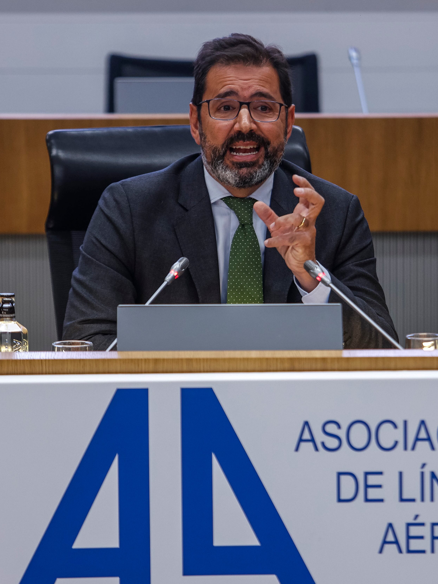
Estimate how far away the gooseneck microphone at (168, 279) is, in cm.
559.4
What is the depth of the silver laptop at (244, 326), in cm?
543.2
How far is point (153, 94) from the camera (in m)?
6.885
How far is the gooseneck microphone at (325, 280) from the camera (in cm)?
554.7
